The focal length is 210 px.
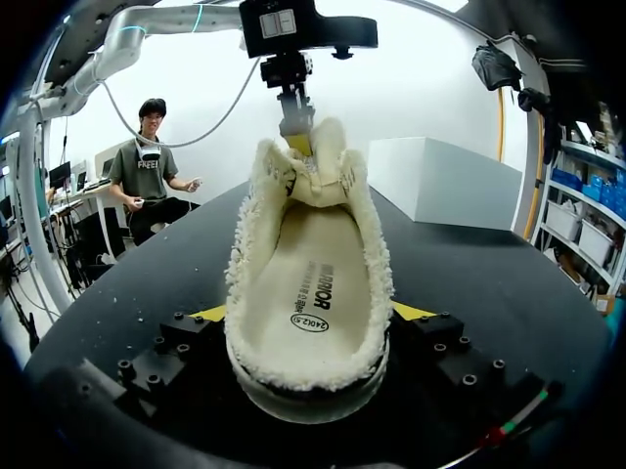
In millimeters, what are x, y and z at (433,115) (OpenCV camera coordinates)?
(936, -915, 1214)

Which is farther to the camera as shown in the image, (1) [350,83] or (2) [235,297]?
(1) [350,83]

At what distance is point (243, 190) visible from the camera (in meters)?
0.483

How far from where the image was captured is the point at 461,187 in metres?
0.286

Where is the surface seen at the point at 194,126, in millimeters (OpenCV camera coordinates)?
(-1003, -893, 1345)

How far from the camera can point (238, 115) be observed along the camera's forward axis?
1.320 meters

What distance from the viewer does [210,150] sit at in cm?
143.0

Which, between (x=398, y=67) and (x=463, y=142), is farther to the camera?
(x=463, y=142)

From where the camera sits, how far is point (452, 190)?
0.290m

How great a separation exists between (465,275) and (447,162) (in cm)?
19.9

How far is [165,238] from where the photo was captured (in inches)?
8.48

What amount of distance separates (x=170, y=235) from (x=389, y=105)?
157.9cm

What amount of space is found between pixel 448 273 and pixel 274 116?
4.978ft

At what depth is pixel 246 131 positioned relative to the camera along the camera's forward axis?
136.9 centimetres

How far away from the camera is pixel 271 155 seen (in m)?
0.127

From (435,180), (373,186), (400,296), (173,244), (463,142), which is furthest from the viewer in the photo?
(463,142)

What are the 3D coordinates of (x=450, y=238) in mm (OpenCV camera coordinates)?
(201, 9, 255)

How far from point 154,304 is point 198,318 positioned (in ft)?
0.275

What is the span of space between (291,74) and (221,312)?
22.1 cm

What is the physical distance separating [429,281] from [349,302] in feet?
0.344

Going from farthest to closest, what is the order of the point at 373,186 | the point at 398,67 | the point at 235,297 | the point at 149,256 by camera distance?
the point at 398,67 → the point at 373,186 → the point at 149,256 → the point at 235,297

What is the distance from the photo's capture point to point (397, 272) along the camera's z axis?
178 millimetres
